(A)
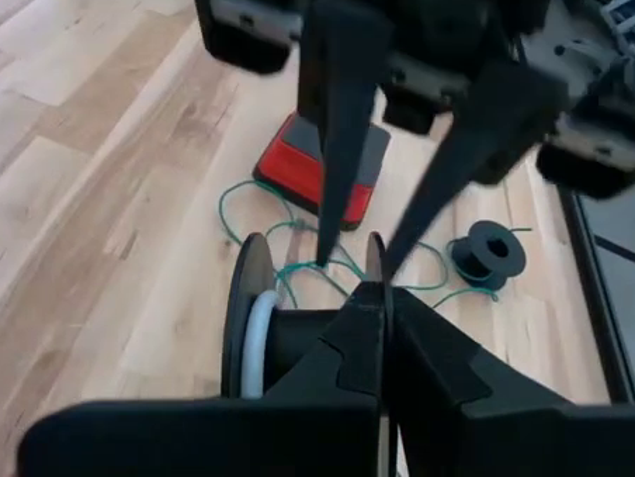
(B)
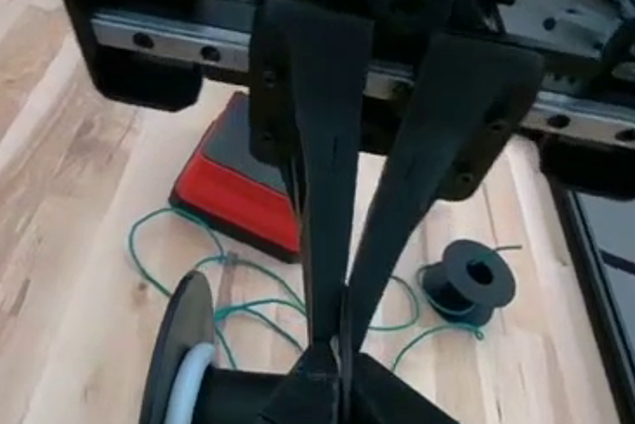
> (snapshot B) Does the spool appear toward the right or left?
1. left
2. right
2
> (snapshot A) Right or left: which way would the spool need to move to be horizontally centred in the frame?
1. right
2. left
2
